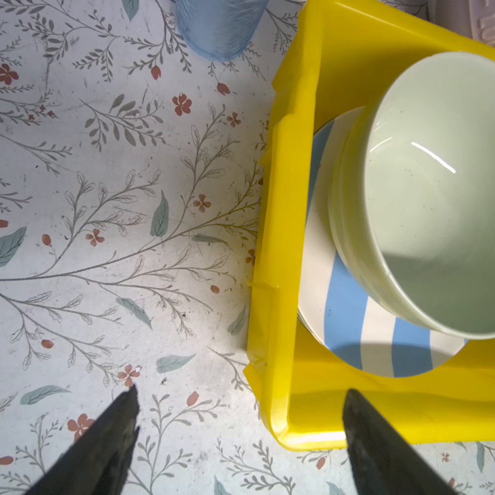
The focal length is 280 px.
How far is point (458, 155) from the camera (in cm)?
20.5
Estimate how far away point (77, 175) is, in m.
0.214
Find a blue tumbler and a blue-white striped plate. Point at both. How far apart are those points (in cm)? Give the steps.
Blue tumbler: at (216, 24), depth: about 20.3 cm
Blue-white striped plate: at (375, 341), depth: about 21.5 cm
Offset in the image plane: about 25.1 cm
Depth offset = 21.5 - 20.3 = 1.2 cm
Distance = sqrt(offset in the image plane^2 + depth offset^2) = sqrt(25.1^2 + 1.2^2) = 25.1 cm
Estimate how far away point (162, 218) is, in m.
0.228
